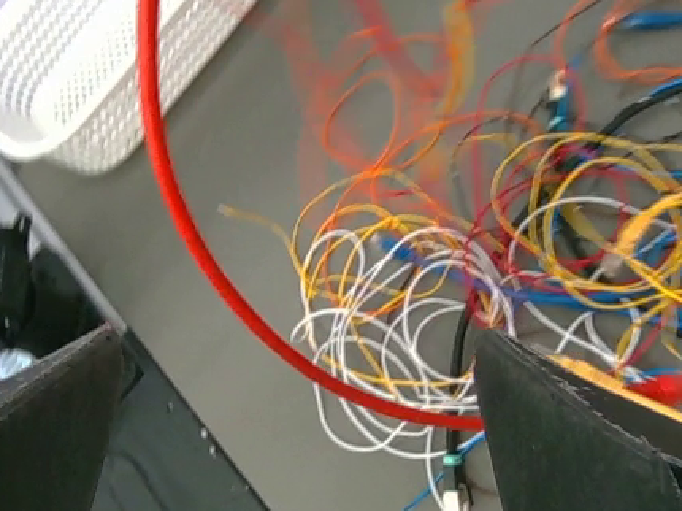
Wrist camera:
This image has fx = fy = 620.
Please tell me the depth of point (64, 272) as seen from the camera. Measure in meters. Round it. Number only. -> 0.58
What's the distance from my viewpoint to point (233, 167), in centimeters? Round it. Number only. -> 55
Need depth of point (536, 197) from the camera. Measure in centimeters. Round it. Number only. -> 42
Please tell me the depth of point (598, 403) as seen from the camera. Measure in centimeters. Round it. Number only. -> 10
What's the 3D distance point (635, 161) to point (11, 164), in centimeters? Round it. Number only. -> 63
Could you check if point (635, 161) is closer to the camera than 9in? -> no
